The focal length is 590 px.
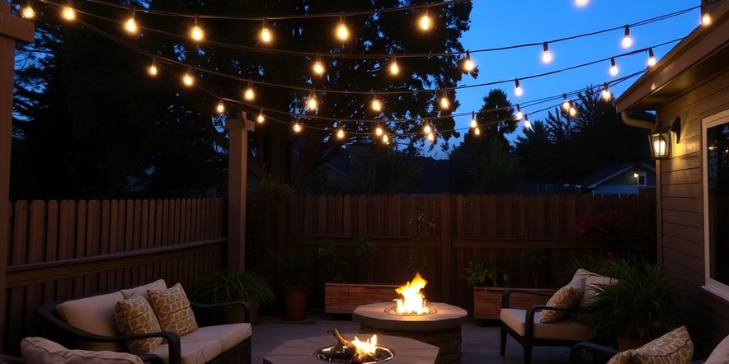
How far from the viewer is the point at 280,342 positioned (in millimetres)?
6280

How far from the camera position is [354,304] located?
750cm

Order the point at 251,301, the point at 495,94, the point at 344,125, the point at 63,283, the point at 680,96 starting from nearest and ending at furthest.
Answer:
the point at 63,283
the point at 680,96
the point at 251,301
the point at 344,125
the point at 495,94

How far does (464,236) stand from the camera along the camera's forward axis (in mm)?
7814

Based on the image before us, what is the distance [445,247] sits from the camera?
7.82 m

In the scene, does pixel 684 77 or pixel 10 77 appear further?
pixel 684 77

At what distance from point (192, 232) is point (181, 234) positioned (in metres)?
0.29

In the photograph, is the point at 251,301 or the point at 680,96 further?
the point at 251,301

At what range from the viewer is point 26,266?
12.9 ft

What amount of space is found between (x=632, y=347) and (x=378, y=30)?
10.6 metres

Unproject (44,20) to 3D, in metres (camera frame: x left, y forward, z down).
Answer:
(7.57, 14.13, -3.83)

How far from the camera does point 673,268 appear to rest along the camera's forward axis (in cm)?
559

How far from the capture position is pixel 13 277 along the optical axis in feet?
12.6

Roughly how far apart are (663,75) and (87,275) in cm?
481

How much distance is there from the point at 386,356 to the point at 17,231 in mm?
2555

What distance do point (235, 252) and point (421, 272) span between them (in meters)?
2.36

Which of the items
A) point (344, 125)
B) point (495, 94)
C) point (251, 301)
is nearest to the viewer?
point (251, 301)

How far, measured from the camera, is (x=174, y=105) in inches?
559

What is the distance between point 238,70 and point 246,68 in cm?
23

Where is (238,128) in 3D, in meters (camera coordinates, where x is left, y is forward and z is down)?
(1.59, 7.49, -0.68)

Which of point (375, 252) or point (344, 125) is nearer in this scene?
point (375, 252)

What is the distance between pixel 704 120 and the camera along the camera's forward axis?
4.66 meters

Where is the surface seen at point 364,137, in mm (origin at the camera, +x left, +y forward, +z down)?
(9, 16140, -1233)
